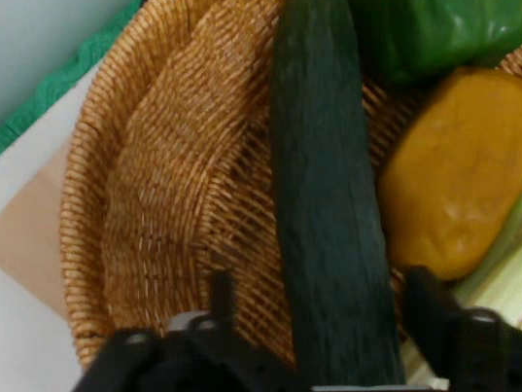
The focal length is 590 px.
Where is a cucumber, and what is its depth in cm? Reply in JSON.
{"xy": [330, 219], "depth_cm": 20.6}
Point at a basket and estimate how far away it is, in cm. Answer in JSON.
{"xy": [147, 219], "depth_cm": 25.3}
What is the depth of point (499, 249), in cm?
23.5
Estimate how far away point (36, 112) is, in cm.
52.3
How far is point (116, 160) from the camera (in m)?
0.219
